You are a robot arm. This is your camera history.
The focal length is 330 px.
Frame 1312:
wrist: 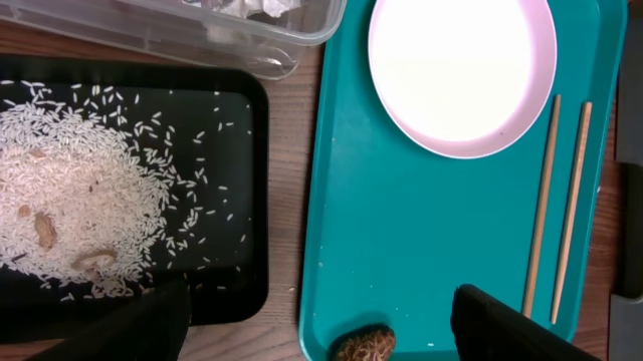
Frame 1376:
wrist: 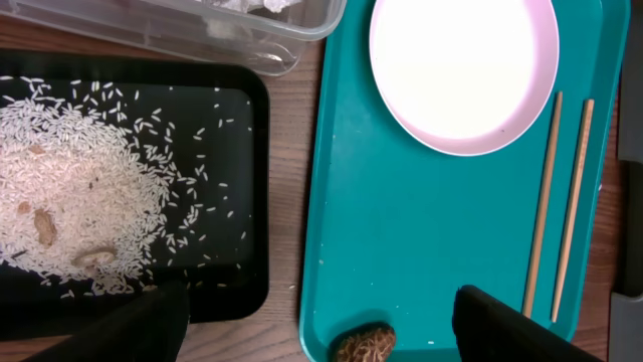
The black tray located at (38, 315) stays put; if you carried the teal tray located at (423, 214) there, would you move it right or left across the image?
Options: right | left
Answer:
left
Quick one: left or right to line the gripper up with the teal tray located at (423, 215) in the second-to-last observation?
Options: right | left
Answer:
right
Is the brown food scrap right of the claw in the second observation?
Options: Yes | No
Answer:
No
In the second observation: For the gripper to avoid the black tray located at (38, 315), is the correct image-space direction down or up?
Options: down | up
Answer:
up
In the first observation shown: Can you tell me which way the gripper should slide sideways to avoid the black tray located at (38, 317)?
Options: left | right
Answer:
right
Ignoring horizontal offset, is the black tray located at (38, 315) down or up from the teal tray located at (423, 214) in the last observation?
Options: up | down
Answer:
down
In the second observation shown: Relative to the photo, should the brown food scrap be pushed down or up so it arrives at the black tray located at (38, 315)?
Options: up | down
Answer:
down
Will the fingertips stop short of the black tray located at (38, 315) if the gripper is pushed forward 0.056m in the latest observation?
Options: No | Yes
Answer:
Yes
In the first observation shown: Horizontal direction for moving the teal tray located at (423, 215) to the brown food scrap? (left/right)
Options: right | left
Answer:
left
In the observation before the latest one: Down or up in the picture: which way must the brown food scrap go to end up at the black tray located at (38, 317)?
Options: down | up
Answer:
down
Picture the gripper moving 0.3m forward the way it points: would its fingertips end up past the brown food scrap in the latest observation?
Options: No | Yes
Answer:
Yes
